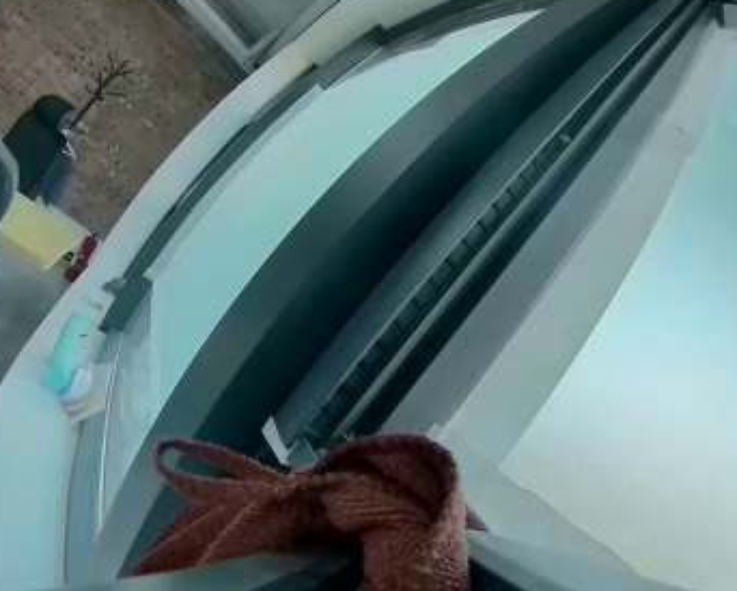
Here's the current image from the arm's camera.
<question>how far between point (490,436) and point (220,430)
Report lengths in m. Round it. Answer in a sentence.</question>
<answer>Point (490,436) and point (220,430) are 0.16 m apart.</answer>
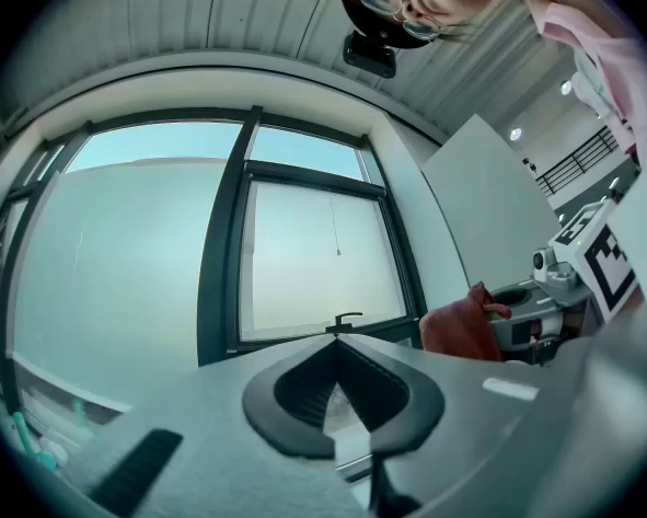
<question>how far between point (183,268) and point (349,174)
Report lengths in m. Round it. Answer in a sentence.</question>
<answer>Point (183,268) and point (349,174) are 1.08 m apart.</answer>
